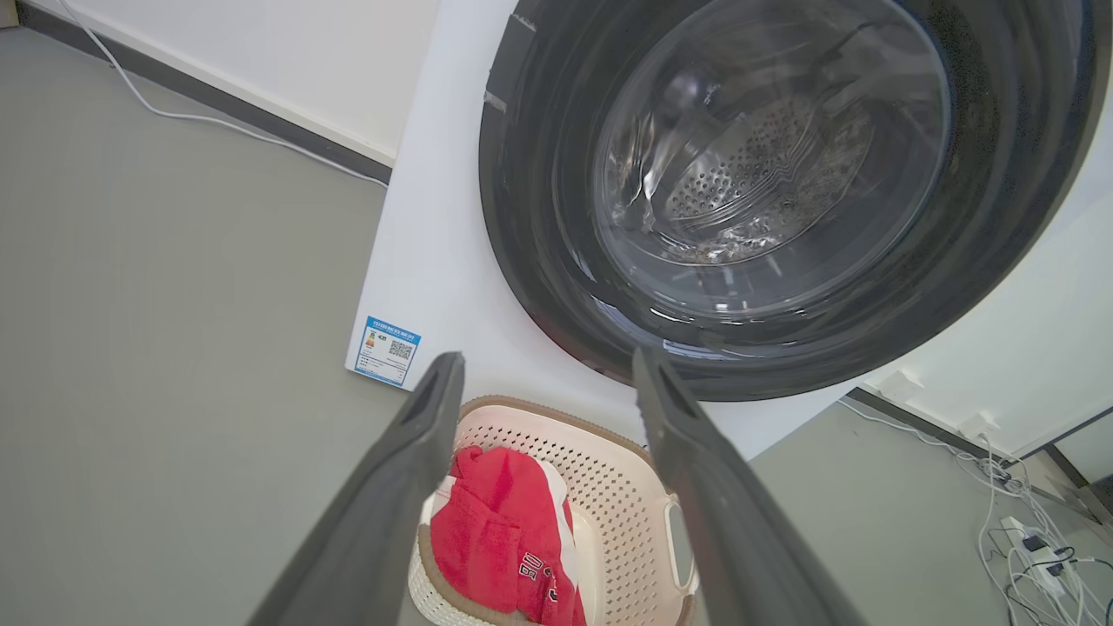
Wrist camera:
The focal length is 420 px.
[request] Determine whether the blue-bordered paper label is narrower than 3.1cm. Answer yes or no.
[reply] no
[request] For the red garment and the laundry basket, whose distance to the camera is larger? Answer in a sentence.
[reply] Comparing the red garment with the laundry basket, the object at greater depth is the laundry basket.
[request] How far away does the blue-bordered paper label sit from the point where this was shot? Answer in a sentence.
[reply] The distance between the lens and the blue-bordered paper label is 51.6cm.
